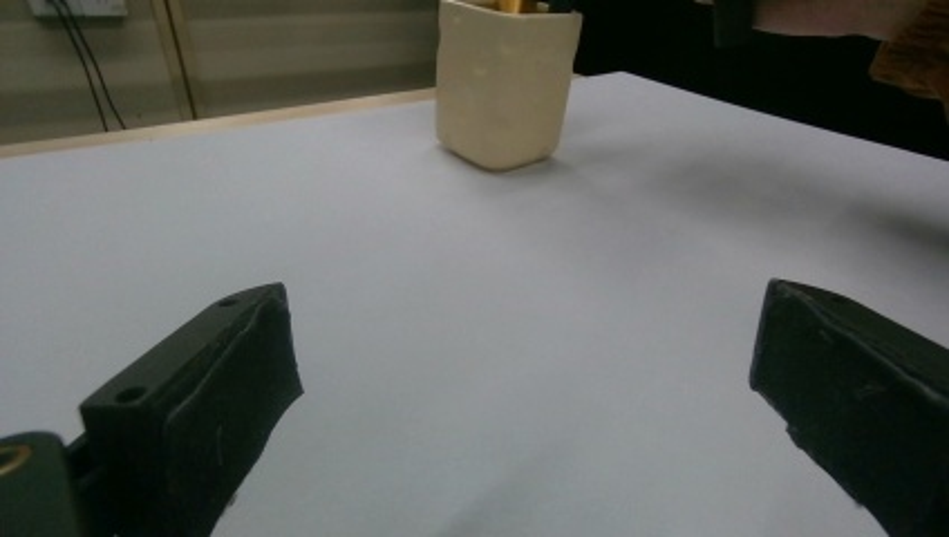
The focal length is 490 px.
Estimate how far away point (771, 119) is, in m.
0.560
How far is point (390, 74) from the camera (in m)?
1.721
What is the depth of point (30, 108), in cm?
109.1
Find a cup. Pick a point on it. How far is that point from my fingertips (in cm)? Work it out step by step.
Where the fingertips would meet: pixel (516, 301), depth ≈ 11.4 cm
Cup: pixel (506, 83), depth ≈ 32.3 cm
Ahead = object depth - fingertip depth = 32.3 - 11.4 = 20.9 cm
Right of the fingertips ≈ 1.1 cm
Down from the fingertips ≈ -13.1 cm
Total distance = sqrt(ahead^2 + right^2 + down^2) = sqrt(20.9^2 + 1.1^2 + (-13.1)^2) = 24.7 cm
